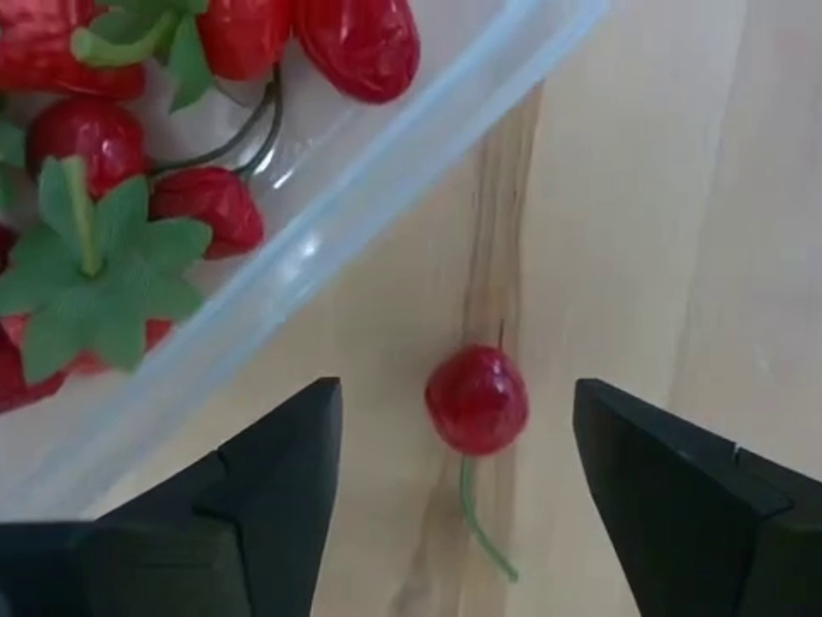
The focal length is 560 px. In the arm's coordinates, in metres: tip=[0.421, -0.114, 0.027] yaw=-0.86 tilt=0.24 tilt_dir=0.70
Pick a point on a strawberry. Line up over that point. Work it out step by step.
Strawberry: pixel (201, 194)
Going straight down, the gripper lands at: (469, 380)
Gap right in the image ~ -0.054 m
Gap up in the image ~ 0.040 m
Image right, in the arm's axes = (cos(yaw), sin(yaw)) = (cos(-0.86), sin(-0.86)) = (0.652, -0.758)
Image up, in the arm's axes = (-sin(yaw), cos(yaw)) = (0.758, 0.652)
Move = gap right * image right + gap up * image up = -0.054 * (0.652, -0.758) + 0.040 * (0.758, 0.652) = (-0.005, 0.067) m
New position = tip + move = (0.421, -0.114) + (-0.005, 0.067) = (0.416, -0.047) m
Distance to move = sqrt((-0.005)**2 + 0.067**2) = 0.067 m
Lined up already (within 0.02 m)? 0.067 >= 0.02, so no
